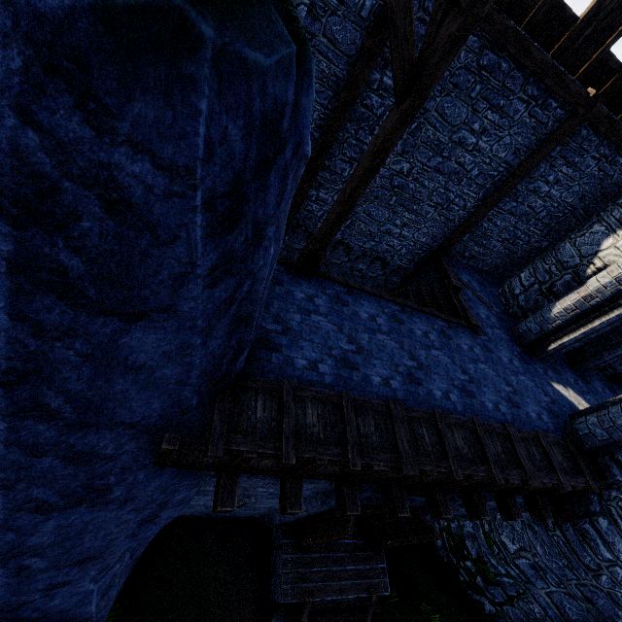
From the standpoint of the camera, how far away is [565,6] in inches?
265

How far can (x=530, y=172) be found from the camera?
848cm

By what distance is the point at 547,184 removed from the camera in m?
8.84

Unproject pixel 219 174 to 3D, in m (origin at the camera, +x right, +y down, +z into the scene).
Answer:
(-0.73, -1.09, 2.48)

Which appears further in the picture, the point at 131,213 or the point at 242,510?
the point at 242,510

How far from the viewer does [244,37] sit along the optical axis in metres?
2.19

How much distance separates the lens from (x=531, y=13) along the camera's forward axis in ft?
22.4

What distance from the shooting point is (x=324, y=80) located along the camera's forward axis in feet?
22.3

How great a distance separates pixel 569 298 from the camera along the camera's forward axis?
820 centimetres

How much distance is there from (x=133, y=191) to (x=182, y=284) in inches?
33.3

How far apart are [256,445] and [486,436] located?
457 centimetres

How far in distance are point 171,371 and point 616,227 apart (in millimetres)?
11044

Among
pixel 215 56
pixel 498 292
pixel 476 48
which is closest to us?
pixel 215 56

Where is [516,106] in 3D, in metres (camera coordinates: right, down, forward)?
(4.84, -4.81, 7.32)

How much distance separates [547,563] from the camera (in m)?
7.79

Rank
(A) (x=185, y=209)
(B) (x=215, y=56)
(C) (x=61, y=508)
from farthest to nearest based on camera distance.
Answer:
(C) (x=61, y=508) > (A) (x=185, y=209) > (B) (x=215, y=56)

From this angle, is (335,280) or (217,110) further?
(335,280)

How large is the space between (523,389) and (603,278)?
10.9ft

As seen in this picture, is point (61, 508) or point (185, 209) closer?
point (185, 209)

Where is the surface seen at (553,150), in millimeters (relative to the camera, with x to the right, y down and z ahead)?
(6268, -4158, 8039)

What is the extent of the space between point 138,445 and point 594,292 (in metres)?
10.2

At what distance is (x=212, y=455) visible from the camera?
11.8 ft

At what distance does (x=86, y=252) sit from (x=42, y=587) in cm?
488
